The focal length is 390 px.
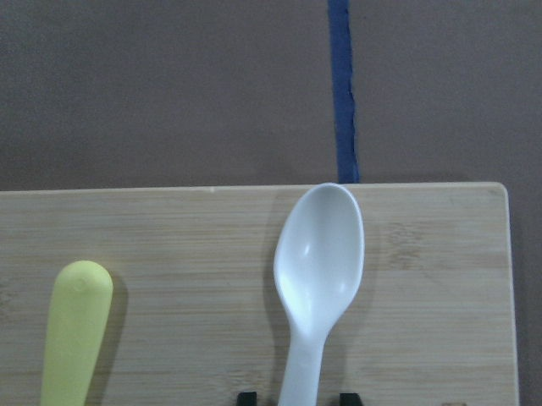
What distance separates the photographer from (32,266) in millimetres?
164

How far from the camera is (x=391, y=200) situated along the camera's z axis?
163mm

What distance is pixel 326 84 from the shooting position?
182mm

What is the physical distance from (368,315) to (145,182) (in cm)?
11.4

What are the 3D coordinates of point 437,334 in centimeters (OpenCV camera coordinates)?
(6.7, 5.2, 15.8)

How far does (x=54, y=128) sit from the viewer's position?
0.600 ft

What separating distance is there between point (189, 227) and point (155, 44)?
9.0 centimetres

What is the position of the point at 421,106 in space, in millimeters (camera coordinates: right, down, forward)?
(68, -45, 180)

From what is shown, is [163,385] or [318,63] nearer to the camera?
[163,385]

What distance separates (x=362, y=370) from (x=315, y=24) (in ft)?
0.51

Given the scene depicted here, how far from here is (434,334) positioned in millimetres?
158

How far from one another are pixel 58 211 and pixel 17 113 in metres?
0.06

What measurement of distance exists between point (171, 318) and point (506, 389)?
137 millimetres

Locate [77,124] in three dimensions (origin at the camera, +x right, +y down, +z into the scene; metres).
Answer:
(-0.090, -0.037, 0.183)

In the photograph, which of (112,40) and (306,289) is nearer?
(306,289)

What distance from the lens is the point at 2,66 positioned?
185mm

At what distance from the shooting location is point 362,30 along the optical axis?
183 mm

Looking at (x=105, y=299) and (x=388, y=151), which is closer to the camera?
(x=105, y=299)

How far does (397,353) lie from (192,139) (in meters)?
0.13

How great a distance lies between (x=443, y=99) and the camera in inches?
7.08

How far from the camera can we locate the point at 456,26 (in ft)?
0.60
